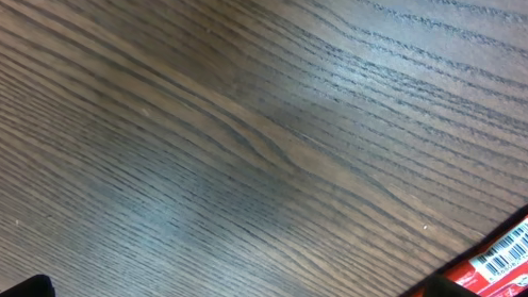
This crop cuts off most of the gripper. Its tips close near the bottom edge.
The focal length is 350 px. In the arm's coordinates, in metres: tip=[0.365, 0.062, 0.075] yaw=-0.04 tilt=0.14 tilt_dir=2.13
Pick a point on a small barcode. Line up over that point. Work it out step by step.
Small barcode: at (525, 240)
Spot straight below the gripper: (243, 185)
Offset right in the image ~ 0.135 m
Offset up in the image ~ -0.021 m
Image right, in the arm's axes = (cos(yaw), sin(yaw)) = (cos(-0.04), sin(-0.04)) = (0.999, -0.040)
Image up, in the arm's axes = (-sin(yaw), cos(yaw)) = (0.040, 0.999)
Move = offset right * image right + offset up * image up = 0.135 * (0.999, -0.040) + (-0.021) * (0.040, 0.999) = (0.134, -0.026) m
New position = tip + move = (0.365, 0.062) + (0.134, -0.026) = (0.499, 0.036) m
Distance to move = sqrt(0.134**2 + (-0.026)**2) = 0.136 m
Lined up to begin with (within 0.02 m)? 0.136 >= 0.02, so no
